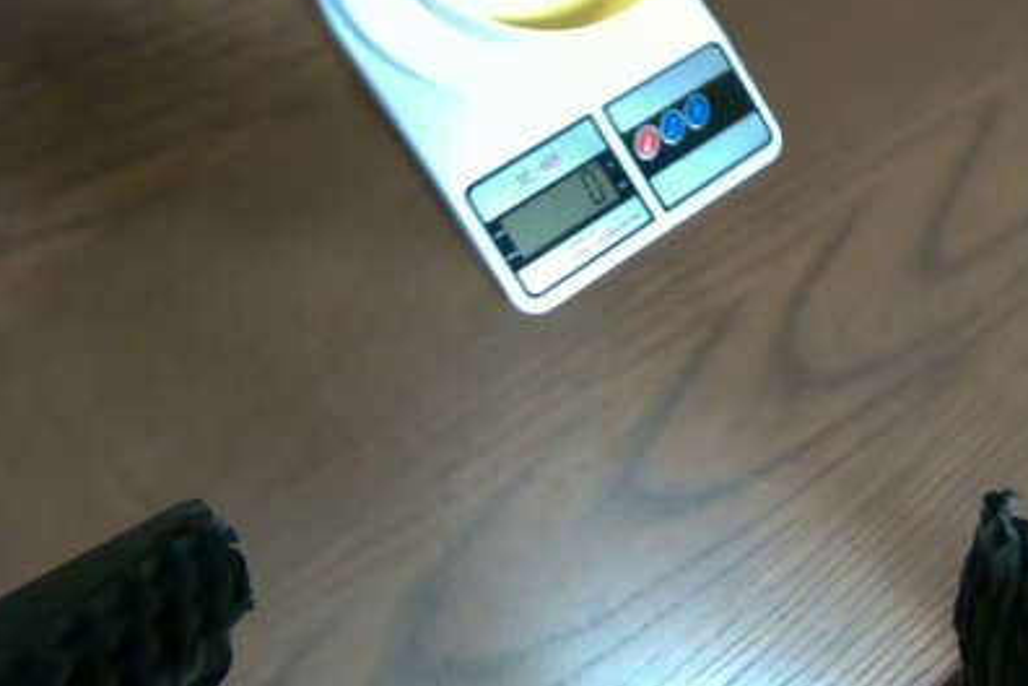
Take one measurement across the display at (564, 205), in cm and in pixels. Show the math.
Physical span ≈ 5.0 cm
Opposite edges: (513, 240), (605, 178)
Apparent span = √((605 − 513)² + (240 − 178)²) = 111 px
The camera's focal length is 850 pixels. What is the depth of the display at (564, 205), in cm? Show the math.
Distance = focal length × physical span / apparent span = 850 × 5.0 / 111 = 38.3 cm
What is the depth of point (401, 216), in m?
0.37
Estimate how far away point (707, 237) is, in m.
0.40
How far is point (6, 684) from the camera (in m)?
0.07
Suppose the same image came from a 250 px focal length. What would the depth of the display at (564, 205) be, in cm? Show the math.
Distance = focal length × physical span / apparent span = 250 × 5.0 / 111 = 11.3 cm
